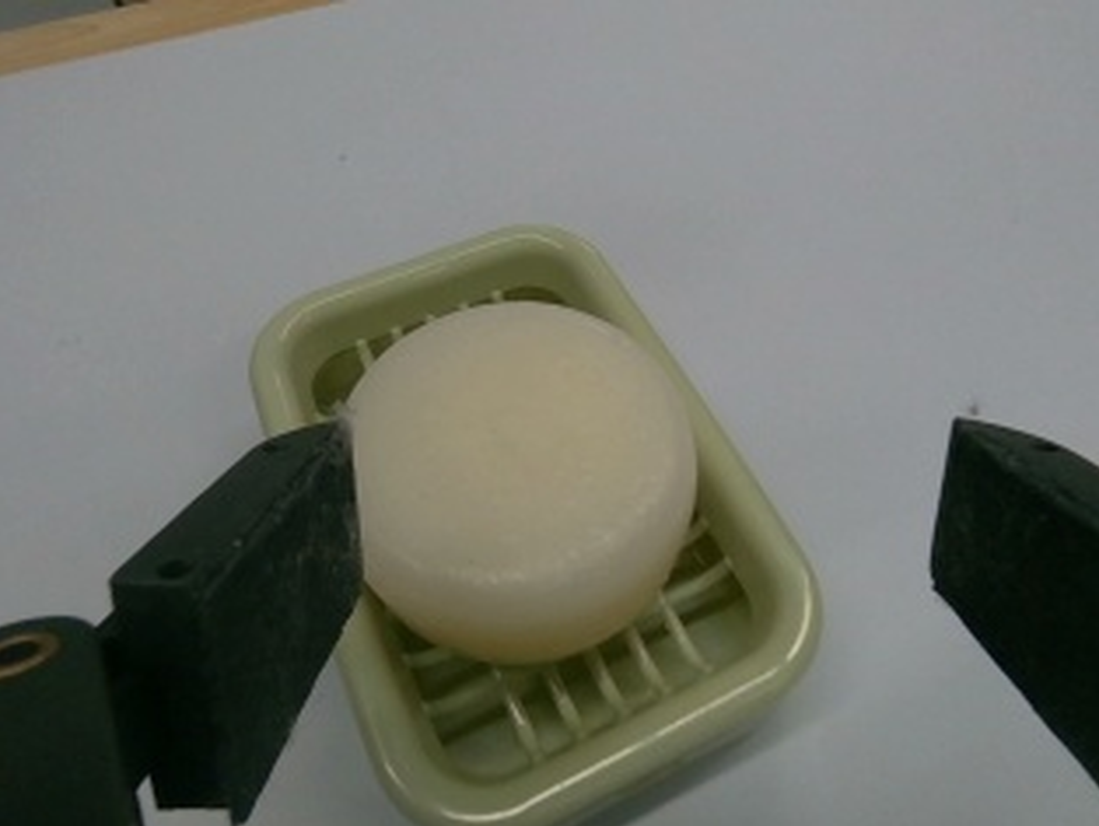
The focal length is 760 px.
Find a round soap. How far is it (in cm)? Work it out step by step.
Location: (523, 446)
Endpoints: (513, 307), (540, 659)
Span in the image = √((540 − 513)² + (659 − 307)²) = 353 px
Actual span ≈ 6.9 cm
Depth = focal length × actual span ÷ span in the image = 760 × 6.9 ÷ 353 = 14.9 cm
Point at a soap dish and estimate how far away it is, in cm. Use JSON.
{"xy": [512, 747], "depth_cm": 14.4}
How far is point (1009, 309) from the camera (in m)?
0.213
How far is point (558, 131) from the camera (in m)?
0.252
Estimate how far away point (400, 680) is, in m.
0.134
